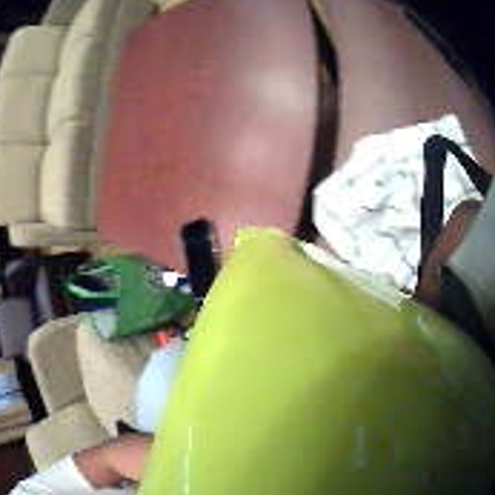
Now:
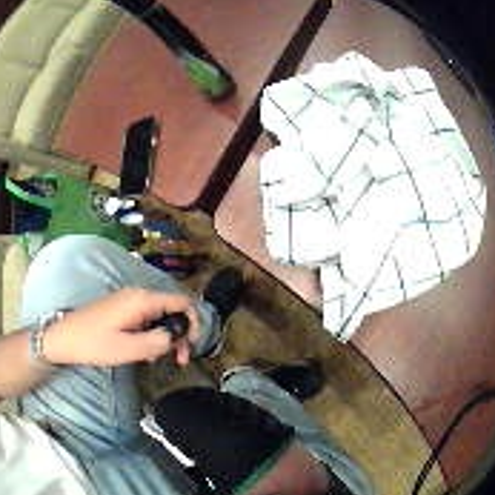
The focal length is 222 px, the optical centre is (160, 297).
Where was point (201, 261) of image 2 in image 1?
hidden
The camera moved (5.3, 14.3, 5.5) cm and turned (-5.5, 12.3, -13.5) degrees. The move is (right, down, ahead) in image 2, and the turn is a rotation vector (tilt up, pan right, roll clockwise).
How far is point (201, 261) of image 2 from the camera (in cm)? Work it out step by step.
In image 1: hidden, so can't triangulate
Estimated depth: about 89.7 cm
